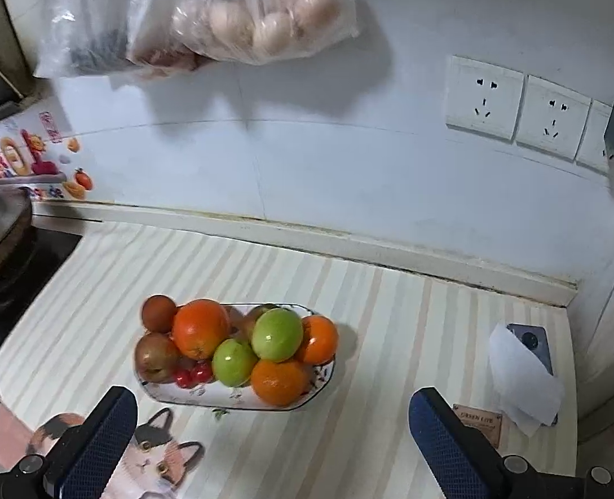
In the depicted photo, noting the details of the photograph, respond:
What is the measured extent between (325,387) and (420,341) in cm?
14.9

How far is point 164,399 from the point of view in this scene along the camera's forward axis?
383 mm

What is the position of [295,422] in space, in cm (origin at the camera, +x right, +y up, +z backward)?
(-1.1, -20.6, -38.2)

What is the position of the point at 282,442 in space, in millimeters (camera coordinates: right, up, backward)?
(-26, -225, -364)

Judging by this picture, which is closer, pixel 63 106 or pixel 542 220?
pixel 542 220

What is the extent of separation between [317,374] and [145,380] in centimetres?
22.7

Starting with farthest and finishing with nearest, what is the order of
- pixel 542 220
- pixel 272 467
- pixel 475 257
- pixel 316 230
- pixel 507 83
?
pixel 316 230, pixel 475 257, pixel 542 220, pixel 272 467, pixel 507 83

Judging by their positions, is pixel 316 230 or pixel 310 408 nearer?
pixel 310 408

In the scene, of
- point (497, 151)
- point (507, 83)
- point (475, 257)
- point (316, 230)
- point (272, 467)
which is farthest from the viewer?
point (316, 230)

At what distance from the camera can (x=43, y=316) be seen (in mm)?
521

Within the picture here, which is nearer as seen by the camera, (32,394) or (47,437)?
(47,437)

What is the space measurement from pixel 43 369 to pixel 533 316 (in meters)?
0.814

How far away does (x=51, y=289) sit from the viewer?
1.869 ft

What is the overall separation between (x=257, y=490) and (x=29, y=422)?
0.386 m

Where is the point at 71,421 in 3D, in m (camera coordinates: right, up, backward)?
(-0.339, -0.242, -0.374)

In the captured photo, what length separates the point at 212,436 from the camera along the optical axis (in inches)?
14.52

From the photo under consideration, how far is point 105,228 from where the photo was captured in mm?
691

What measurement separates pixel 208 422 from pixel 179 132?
0.429 metres

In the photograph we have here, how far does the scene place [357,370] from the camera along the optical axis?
0.429 m

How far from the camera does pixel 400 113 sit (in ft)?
1.275

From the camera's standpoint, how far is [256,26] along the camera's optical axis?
11.09 inches

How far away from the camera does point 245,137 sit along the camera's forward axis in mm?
481

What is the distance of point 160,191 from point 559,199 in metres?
0.659
